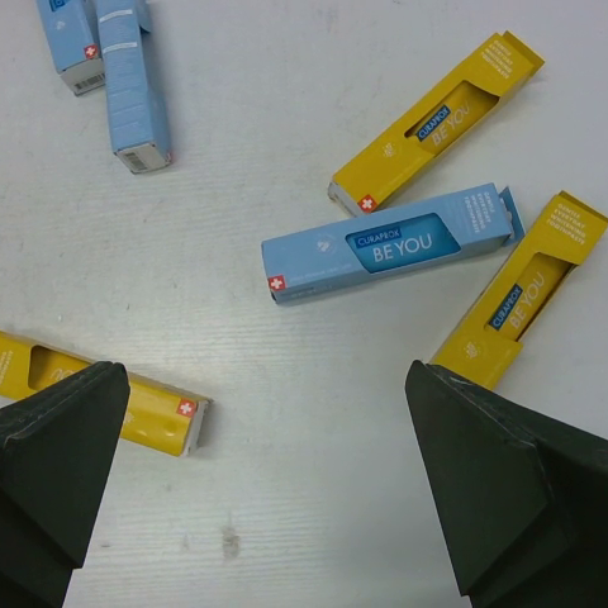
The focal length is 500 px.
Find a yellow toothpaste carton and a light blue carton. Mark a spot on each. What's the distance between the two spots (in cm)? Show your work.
Yellow toothpaste carton: pixel (502, 63), depth ≈ 33.7 cm
Light blue carton: pixel (69, 19), depth ≈ 39.3 cm
Difference across the image ≈ 32.5 cm
Depth difference = 39.3 - 33.7 = 5.6 cm
Straight-line distance = √(difference across the image² + depth difference²) = √(32.5² + 5.6²) = 33.0 cm
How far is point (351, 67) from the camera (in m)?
0.39
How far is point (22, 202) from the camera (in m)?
0.40
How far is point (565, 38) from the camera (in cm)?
37.2
